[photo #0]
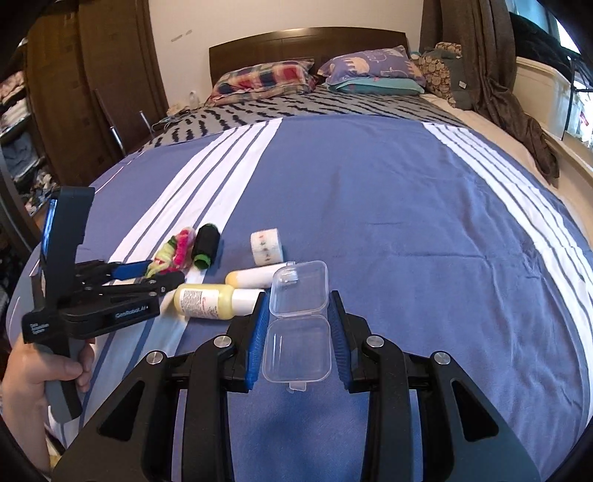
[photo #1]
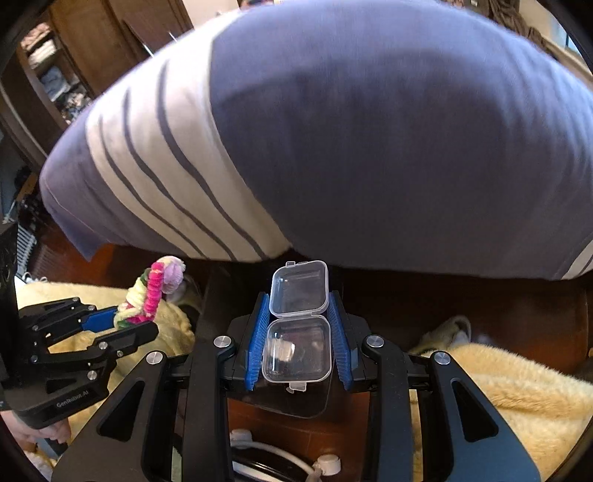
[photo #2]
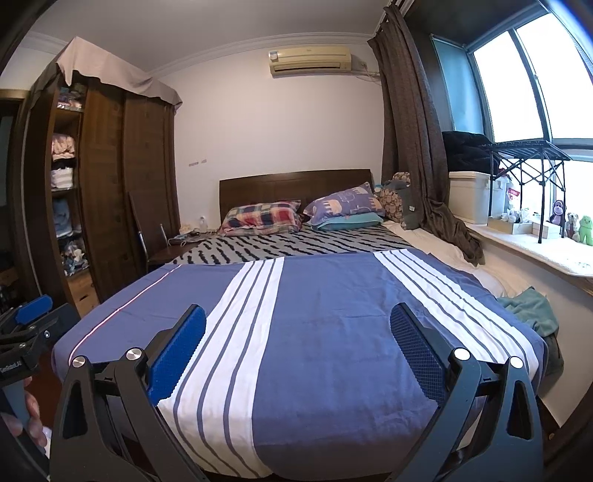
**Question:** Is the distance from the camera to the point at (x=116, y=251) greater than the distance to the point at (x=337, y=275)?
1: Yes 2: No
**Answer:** 1

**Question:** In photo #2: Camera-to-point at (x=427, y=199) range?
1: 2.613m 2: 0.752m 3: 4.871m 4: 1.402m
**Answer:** 4

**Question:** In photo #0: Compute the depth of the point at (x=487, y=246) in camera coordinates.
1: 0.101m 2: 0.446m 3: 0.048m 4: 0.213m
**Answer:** 4

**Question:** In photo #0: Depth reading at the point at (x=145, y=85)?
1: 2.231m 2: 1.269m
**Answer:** 2

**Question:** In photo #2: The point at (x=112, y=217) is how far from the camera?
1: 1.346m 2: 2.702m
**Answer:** 1

